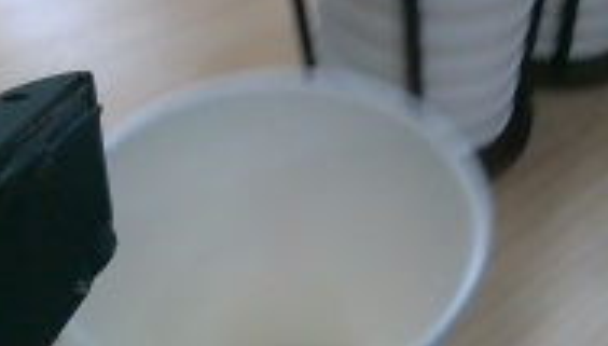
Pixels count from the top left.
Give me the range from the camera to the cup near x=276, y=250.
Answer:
Roughly 0.199 m from the viewpoint.
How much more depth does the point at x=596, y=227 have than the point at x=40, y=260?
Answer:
Depth difference is 0.191 m.
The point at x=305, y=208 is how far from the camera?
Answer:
Maybe 0.189 m.
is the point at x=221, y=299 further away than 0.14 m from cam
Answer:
Yes
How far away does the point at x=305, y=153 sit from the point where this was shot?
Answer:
Its depth is about 0.180 m.
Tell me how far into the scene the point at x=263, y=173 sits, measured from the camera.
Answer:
0.183 m or so.
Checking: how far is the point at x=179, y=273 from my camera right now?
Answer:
Estimated at 0.186 m.
